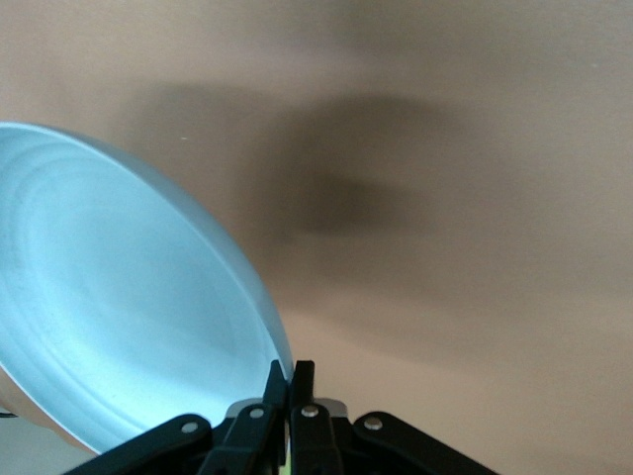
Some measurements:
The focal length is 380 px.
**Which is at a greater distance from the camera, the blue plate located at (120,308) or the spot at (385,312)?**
The spot at (385,312)

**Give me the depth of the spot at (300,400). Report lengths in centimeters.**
12.6cm

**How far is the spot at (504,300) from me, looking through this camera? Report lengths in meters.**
0.259m

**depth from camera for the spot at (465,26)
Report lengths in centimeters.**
18.5cm

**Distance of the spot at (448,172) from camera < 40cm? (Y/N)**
Y

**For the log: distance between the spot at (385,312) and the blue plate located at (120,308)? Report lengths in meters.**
0.188m

